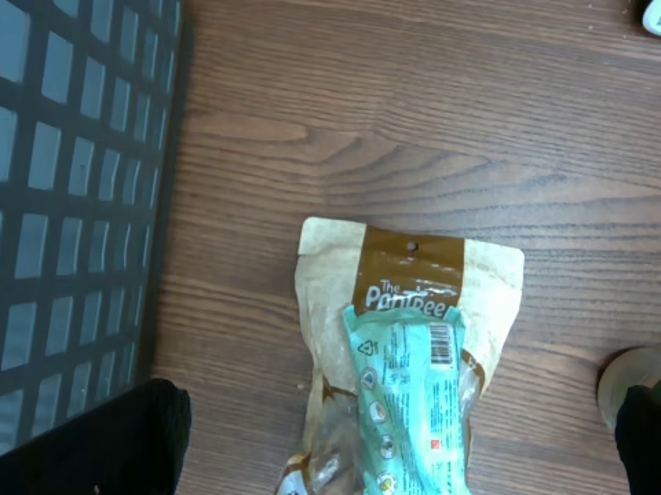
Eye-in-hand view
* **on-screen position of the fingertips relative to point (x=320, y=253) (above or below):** Below
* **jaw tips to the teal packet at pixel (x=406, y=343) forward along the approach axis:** 14 cm
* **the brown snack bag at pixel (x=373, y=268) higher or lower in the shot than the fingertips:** Higher
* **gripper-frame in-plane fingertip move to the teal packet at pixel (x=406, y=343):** 1 cm right, 10 cm down
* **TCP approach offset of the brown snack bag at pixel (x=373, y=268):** 19 cm
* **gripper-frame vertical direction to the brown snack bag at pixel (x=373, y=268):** Down
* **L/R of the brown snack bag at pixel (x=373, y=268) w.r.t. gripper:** Left
